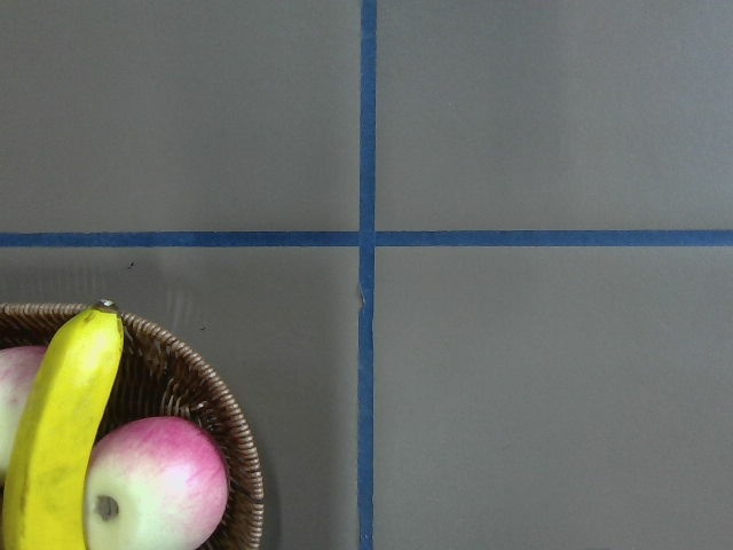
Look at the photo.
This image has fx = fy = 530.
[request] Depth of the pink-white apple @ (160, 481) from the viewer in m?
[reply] 0.277 meters
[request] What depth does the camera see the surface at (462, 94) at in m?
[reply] 0.340 meters
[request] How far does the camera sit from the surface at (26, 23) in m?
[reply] 0.360 meters
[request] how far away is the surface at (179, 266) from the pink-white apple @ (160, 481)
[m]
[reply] 0.139 meters
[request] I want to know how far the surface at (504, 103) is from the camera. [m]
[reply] 0.338 meters
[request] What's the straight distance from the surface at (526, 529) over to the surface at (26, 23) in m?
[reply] 0.476 meters
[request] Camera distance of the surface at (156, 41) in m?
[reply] 0.354 meters
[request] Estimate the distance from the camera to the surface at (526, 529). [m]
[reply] 0.341 meters
